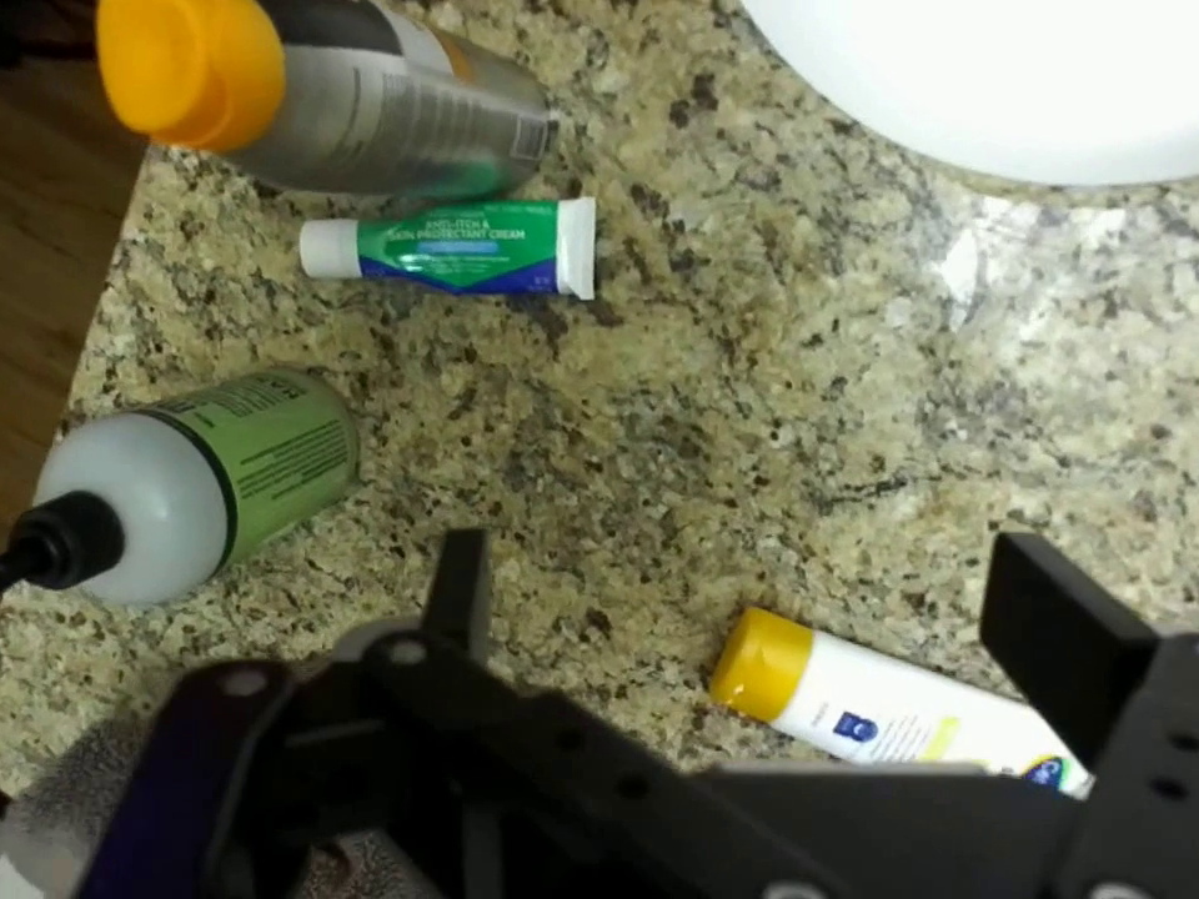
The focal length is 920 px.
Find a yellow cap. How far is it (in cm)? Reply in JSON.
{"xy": [191, 51], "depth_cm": 17.1}
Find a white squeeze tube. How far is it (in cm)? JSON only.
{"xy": [874, 709], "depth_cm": 34.3}
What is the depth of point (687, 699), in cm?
39.3
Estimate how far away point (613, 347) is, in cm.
36.2
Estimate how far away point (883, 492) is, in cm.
34.9
